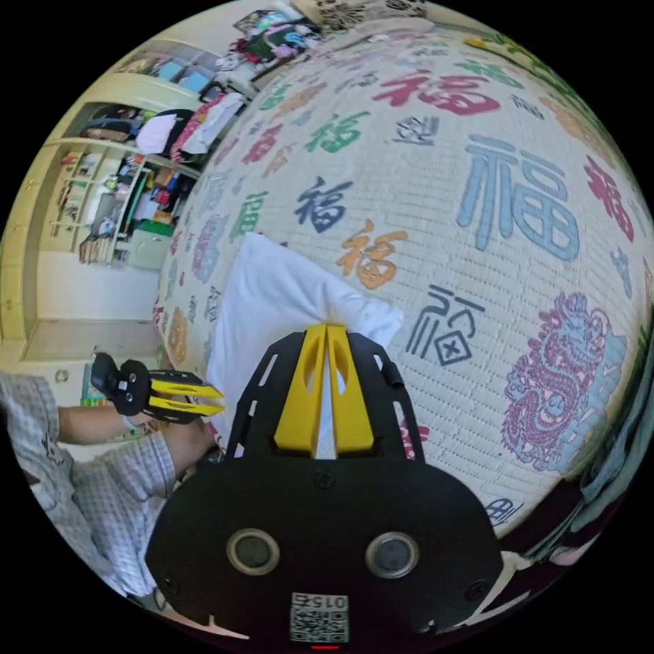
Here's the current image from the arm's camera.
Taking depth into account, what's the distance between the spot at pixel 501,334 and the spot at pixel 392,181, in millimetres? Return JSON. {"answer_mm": 170}
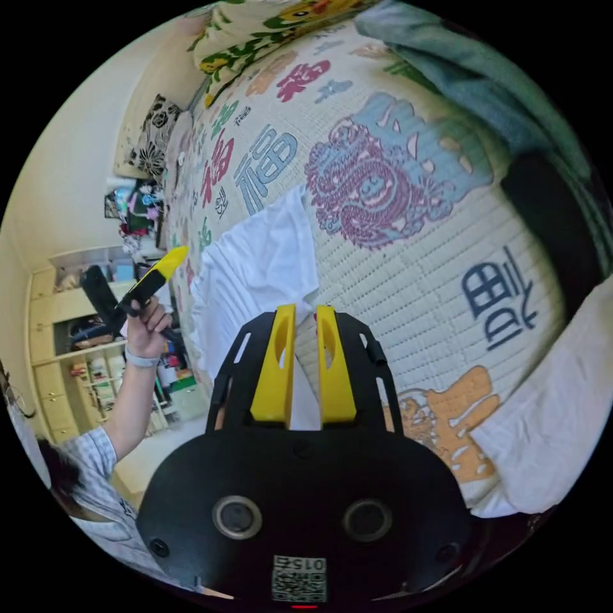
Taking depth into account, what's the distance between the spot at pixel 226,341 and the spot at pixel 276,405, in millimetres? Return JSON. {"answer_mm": 352}
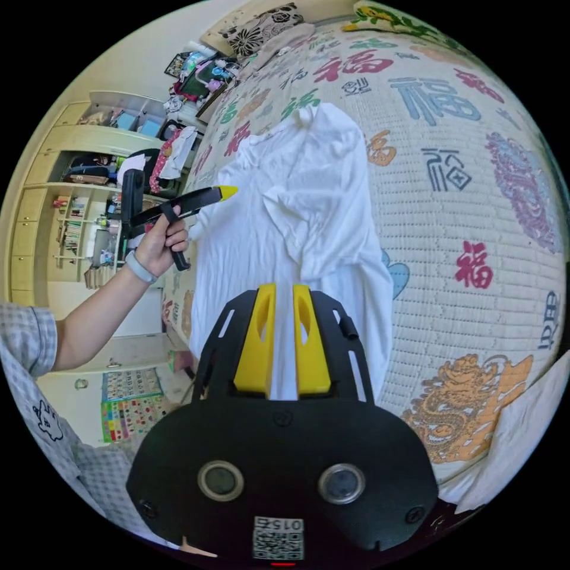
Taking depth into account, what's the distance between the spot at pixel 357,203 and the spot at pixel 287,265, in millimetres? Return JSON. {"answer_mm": 115}
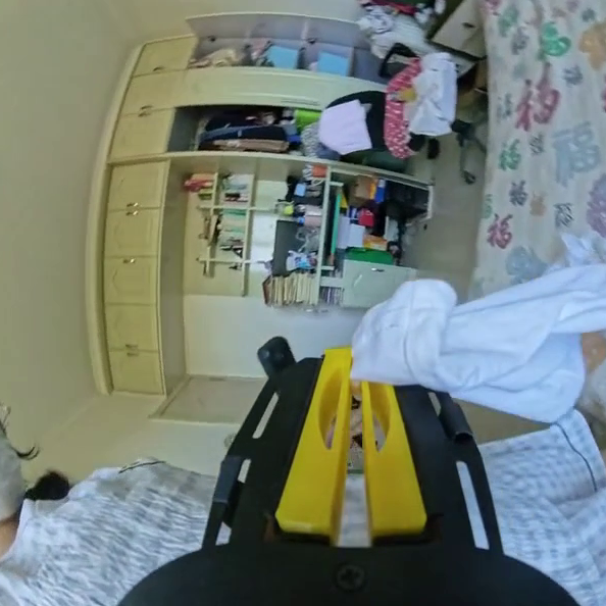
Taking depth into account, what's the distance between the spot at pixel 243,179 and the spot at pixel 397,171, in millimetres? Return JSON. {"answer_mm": 1307}
